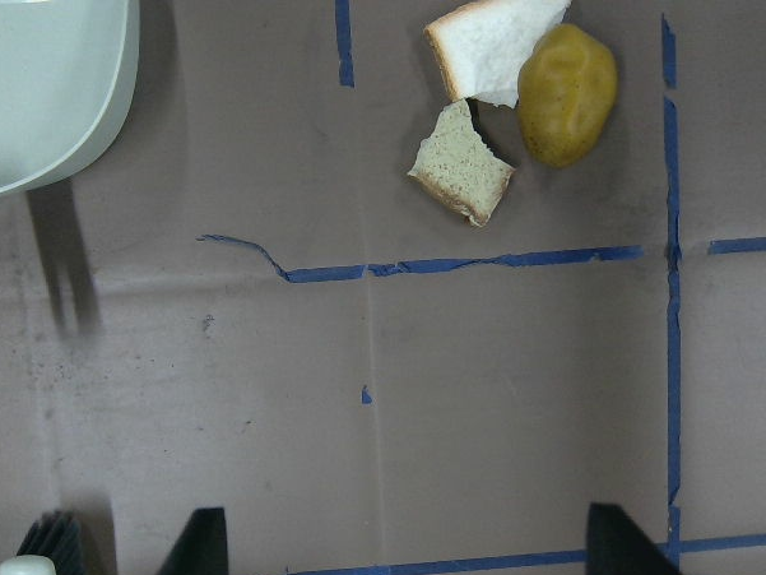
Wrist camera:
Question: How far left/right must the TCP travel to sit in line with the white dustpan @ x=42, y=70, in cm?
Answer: left 24.1

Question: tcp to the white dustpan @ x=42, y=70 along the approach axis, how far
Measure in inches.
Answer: 11.3

